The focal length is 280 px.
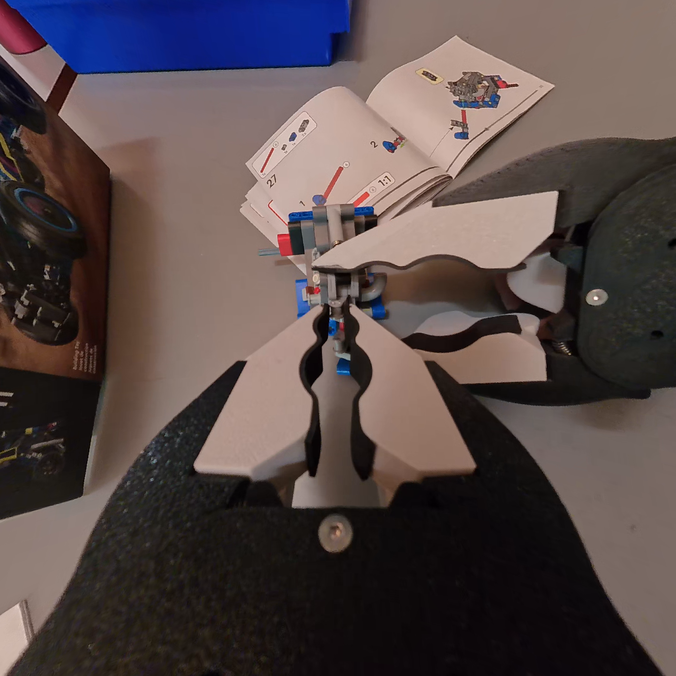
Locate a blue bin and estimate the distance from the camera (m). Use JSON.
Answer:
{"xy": [183, 33], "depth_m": 0.252}

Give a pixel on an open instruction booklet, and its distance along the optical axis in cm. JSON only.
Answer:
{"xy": [365, 146], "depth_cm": 20.9}

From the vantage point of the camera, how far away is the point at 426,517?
52 mm

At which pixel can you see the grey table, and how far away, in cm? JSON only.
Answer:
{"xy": [175, 256], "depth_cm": 22.1}

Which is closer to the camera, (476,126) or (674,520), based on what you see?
(674,520)

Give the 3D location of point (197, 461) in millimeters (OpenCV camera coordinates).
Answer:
(-32, 28, 65)

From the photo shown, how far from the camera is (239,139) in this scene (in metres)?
0.251

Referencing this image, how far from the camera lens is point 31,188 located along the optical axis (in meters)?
0.170

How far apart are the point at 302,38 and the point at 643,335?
1.088ft

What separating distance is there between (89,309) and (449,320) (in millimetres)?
238

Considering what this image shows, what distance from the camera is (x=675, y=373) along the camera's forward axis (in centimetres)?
9.9

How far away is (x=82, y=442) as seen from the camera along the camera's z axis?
17.4 cm

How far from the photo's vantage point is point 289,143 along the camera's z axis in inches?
8.78

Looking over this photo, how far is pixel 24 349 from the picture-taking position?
0.486ft

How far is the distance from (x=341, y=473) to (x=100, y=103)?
1.324 ft

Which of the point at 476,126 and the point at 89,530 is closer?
the point at 89,530

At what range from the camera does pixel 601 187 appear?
9.1cm

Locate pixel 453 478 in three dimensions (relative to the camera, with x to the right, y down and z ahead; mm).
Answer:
(26, 31, 63)

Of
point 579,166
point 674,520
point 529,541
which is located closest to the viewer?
point 529,541

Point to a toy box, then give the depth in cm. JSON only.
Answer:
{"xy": [44, 219], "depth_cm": 17.3}

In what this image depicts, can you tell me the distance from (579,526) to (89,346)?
1.017 ft
